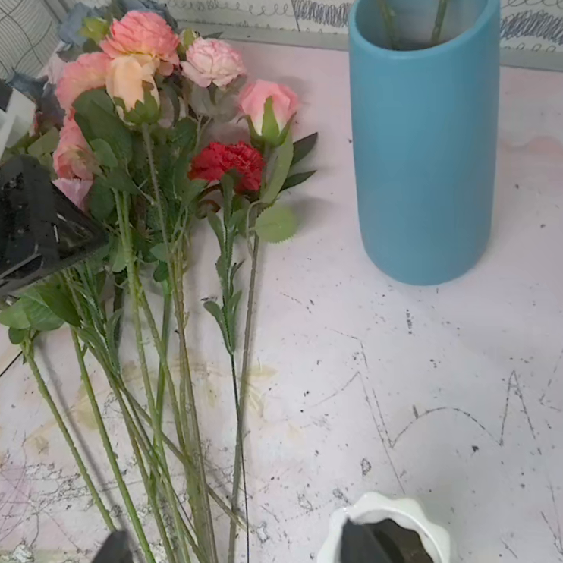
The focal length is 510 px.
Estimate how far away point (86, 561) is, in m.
0.409
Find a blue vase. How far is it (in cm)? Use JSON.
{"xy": [426, 96], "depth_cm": 25.5}
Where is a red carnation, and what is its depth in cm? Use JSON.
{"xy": [223, 156], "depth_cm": 45.8}
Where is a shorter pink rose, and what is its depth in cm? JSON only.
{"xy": [213, 64], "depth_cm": 48.6}
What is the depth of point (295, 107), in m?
0.508
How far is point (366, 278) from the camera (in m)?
0.433
